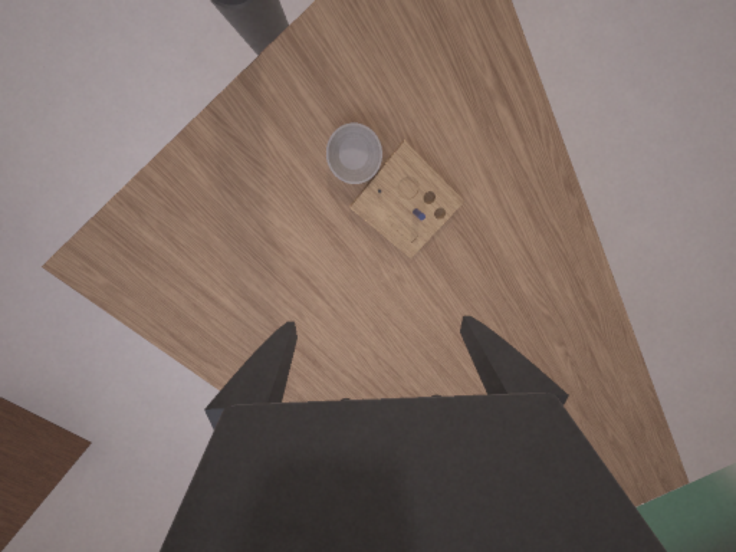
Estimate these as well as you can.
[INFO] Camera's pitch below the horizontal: 65 degrees
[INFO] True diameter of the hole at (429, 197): 0.9 inches
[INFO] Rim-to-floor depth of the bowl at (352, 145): 1.1 inches
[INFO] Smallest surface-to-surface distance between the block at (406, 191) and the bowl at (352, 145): 0.4 inches
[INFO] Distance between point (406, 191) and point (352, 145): 4.6 inches
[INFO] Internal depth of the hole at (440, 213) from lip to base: 0.6 inches
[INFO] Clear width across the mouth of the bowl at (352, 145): 3.2 inches
